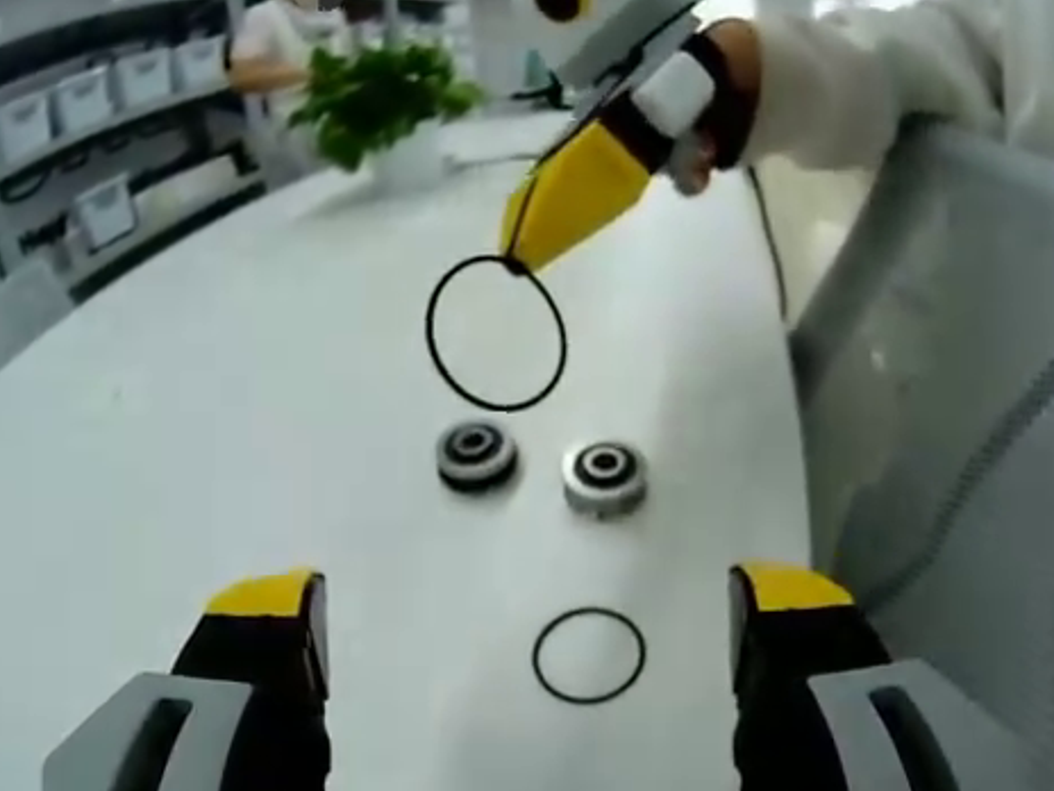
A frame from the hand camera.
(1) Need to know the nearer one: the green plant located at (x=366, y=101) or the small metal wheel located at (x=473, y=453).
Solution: The small metal wheel is closest.
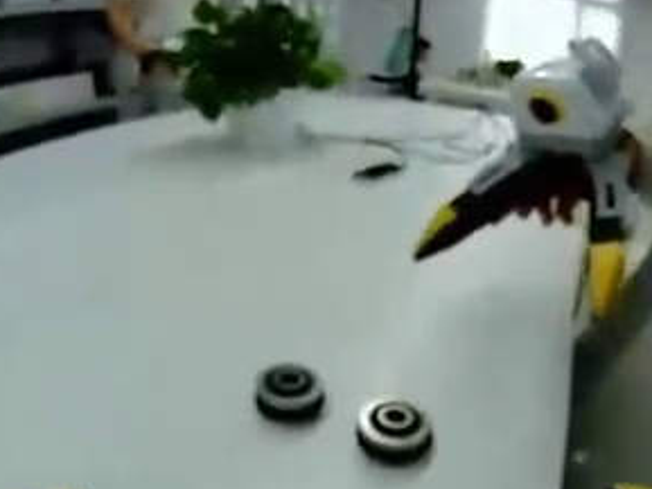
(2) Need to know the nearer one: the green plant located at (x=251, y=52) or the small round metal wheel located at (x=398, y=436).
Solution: The small round metal wheel is closest.
